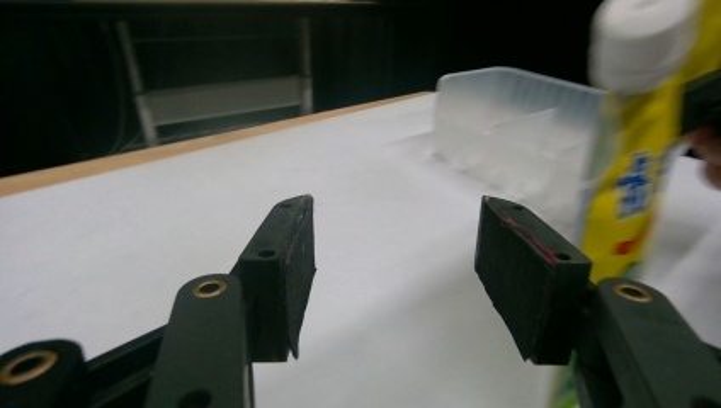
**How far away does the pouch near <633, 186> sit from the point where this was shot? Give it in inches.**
6.2 inches.

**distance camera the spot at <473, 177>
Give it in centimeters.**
41.8 centimeters.

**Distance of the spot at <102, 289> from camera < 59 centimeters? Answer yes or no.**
Yes.

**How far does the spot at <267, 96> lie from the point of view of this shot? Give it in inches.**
71.7 inches.

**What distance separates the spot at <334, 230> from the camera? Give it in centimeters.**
32.3 centimeters.

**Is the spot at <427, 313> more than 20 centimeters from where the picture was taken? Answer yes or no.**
Yes.

